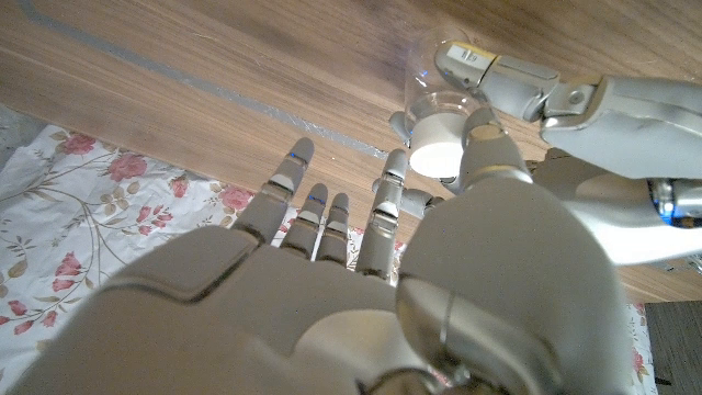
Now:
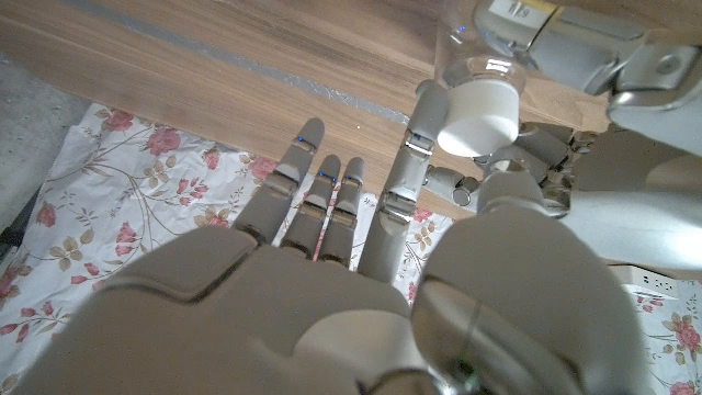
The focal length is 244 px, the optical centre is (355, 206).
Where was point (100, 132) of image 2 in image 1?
[53, 154]
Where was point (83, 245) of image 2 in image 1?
[12, 278]
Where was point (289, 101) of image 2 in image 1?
[267, 131]
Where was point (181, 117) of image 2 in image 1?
[151, 143]
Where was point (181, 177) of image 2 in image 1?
[143, 204]
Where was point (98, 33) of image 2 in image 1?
[73, 56]
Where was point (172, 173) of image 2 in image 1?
[133, 200]
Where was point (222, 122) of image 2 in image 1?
[195, 149]
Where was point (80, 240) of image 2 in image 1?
[8, 273]
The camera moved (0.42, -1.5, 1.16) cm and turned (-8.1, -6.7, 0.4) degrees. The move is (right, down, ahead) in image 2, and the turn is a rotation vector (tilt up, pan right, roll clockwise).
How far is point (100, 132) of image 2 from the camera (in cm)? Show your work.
In image 1: (53, 154)
Lens distortion: small
Corrected for the turn = (53, 154) rotated by (8.1, 6.7, -0.4) degrees = (107, 127)
Disparity in x = 107 - 100 = 7 px, too small to triangulate
Depth ~ 47.3 cm
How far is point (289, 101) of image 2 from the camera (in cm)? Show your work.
In image 1: (267, 131)
Lens distortion: small, but non-square pixels can throw off triangulation
Depth ~ 33.7 cm
